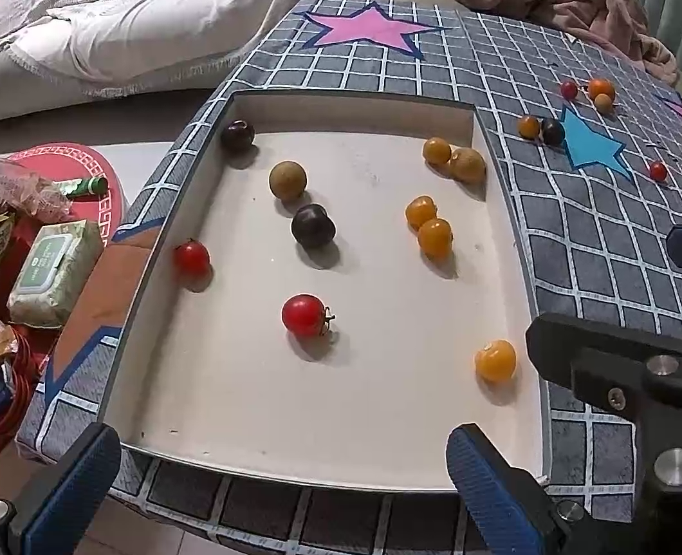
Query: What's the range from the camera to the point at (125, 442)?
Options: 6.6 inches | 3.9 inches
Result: 6.6 inches
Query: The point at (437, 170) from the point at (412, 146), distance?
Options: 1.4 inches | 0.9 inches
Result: 1.4 inches
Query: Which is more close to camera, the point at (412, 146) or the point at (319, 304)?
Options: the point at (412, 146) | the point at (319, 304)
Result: the point at (319, 304)
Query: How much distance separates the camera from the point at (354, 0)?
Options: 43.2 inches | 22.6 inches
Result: 22.6 inches
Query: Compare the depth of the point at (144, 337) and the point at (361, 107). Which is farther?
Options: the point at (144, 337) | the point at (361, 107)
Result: the point at (361, 107)
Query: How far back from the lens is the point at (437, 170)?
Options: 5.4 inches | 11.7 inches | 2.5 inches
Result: 11.7 inches
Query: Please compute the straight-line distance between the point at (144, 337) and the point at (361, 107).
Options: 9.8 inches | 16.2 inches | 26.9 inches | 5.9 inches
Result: 9.8 inches
